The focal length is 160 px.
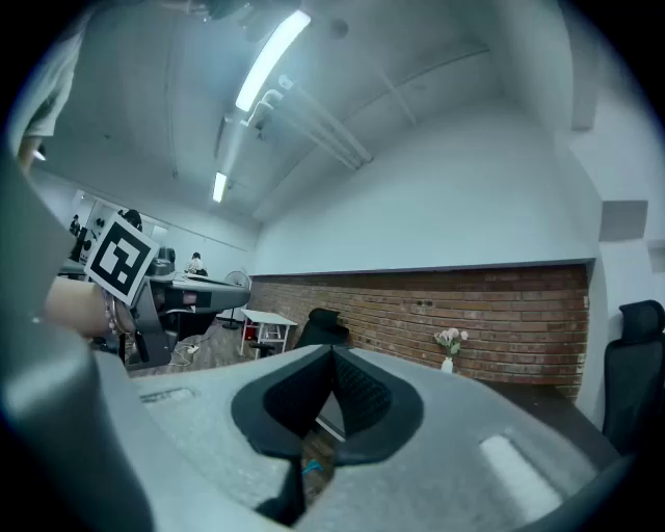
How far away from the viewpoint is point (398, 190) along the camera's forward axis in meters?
1.29

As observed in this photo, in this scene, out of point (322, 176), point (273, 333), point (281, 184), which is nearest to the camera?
point (273, 333)

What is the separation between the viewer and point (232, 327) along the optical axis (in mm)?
3218

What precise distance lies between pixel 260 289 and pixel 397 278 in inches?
126.86

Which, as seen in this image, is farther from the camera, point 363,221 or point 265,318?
point 265,318

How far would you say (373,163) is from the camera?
166.4 cm

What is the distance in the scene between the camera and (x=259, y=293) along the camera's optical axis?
3444mm

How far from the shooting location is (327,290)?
1783 millimetres

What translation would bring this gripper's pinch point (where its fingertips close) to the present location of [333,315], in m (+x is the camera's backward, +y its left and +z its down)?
(-1.278, 0.009, 0.396)

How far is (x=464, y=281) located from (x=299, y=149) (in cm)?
262.2

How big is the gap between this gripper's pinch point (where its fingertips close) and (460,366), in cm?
112.2

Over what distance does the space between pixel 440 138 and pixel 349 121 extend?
1.09 m

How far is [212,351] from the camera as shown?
182.1 cm

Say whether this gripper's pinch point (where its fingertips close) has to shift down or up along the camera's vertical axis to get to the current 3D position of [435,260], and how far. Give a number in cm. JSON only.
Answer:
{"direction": "up", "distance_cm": 9.0}

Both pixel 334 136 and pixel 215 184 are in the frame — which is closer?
pixel 334 136

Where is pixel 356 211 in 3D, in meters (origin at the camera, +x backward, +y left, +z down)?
(-1.618, -0.238, -0.585)

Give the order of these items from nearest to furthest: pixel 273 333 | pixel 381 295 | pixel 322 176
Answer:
1. pixel 381 295
2. pixel 273 333
3. pixel 322 176

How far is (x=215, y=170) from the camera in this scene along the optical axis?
243.8cm

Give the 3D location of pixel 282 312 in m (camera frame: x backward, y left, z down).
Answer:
(-2.393, 0.845, 0.744)

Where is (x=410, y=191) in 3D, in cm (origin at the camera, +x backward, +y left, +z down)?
(-118.8, -64.9, -63.4)

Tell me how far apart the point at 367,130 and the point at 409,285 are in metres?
1.92

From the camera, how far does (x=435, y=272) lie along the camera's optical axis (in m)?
1.01

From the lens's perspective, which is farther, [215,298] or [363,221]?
[363,221]

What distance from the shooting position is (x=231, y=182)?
2.79m

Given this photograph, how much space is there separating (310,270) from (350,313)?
76.2 centimetres

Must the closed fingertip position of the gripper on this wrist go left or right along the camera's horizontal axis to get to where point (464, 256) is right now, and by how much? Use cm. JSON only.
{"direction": "right", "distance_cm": 78.7}

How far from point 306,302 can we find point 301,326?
12.38 inches
